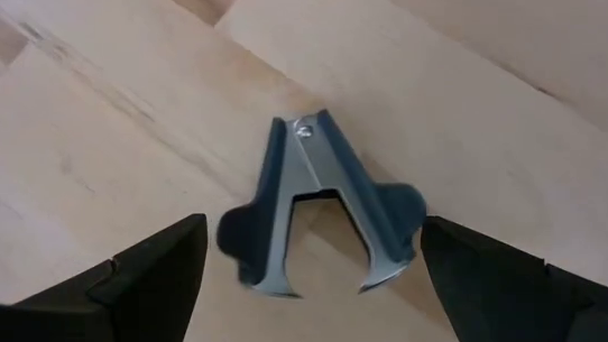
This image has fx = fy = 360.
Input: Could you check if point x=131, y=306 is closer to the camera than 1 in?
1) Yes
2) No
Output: 2
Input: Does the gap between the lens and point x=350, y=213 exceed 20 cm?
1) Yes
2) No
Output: 2
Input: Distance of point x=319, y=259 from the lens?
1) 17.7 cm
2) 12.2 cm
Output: 2
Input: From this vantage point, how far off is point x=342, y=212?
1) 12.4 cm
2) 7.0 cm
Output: 1
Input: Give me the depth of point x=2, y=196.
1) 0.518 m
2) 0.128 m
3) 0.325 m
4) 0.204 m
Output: 2
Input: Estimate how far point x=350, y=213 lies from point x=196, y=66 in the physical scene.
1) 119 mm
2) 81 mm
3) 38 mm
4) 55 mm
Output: 2
